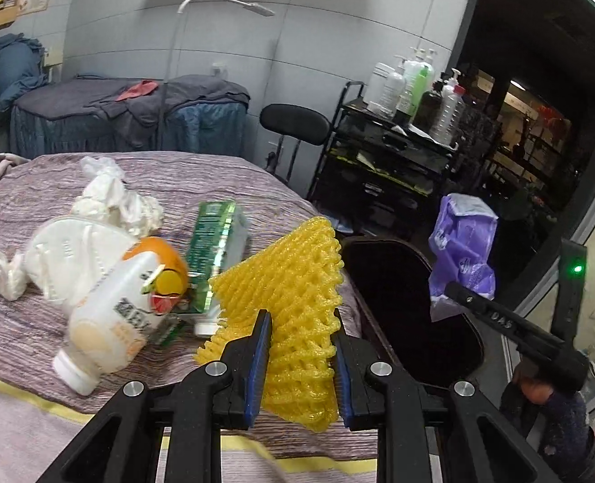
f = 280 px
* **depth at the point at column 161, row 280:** 19.0 cm.
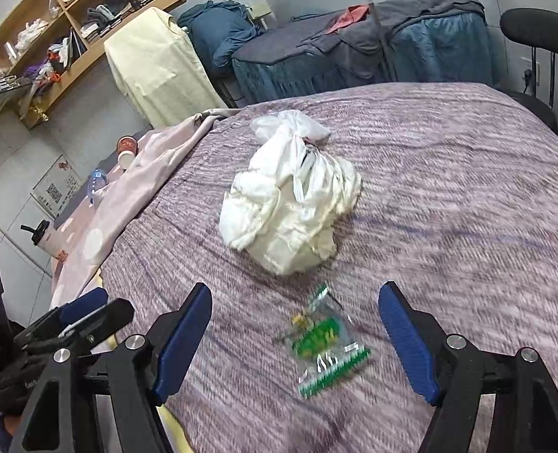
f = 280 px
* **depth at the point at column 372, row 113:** 28.0 cm.
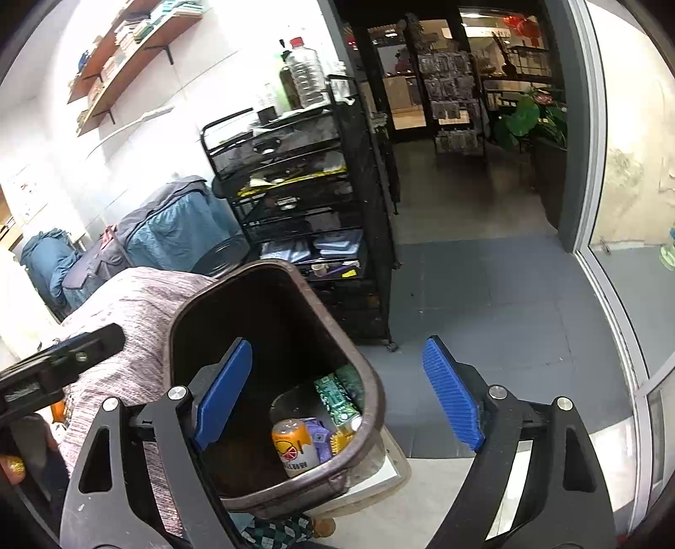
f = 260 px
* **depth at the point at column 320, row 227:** 65.4 cm.
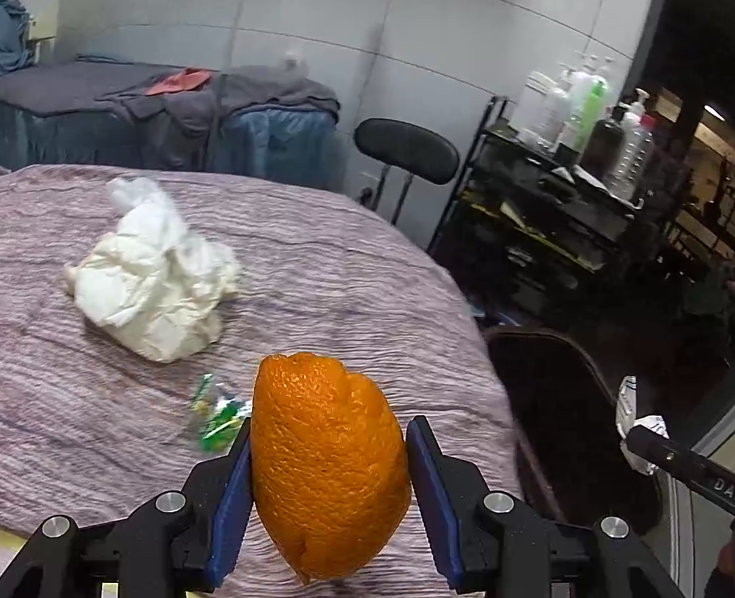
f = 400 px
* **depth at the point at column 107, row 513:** 15.2 cm.
